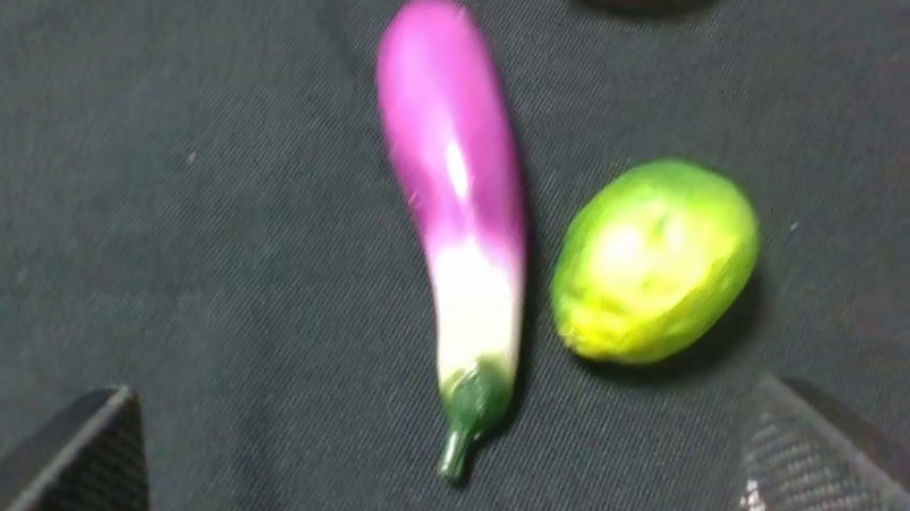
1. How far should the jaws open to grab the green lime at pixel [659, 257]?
Around 3.3 inches across.
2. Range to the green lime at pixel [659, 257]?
Looks like 13.2 inches.
